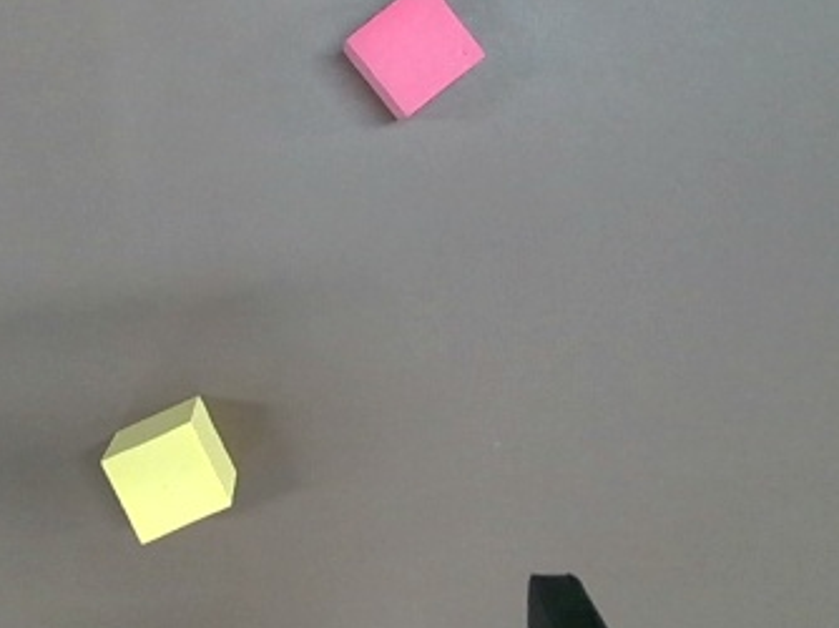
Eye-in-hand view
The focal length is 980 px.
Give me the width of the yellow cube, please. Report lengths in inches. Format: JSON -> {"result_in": 2.8}
